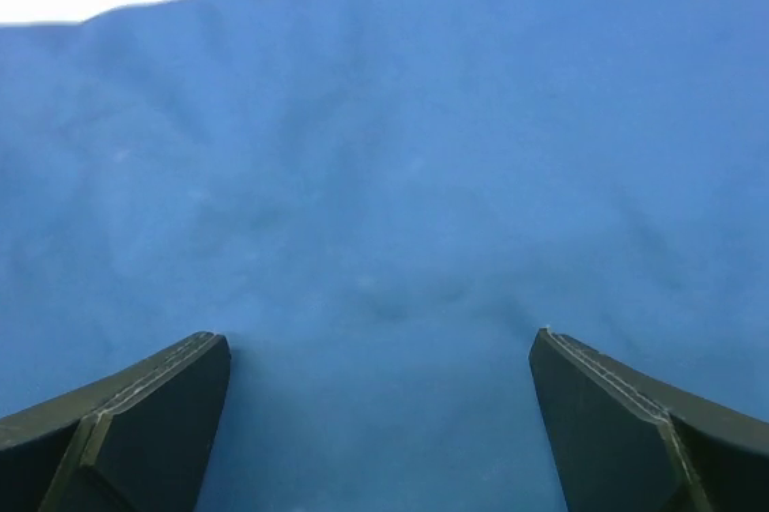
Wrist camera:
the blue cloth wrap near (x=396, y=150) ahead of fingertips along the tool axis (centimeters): 4.8
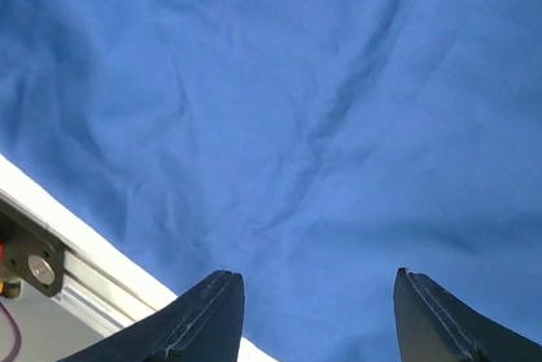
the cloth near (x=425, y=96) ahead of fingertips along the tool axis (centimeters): 11.2
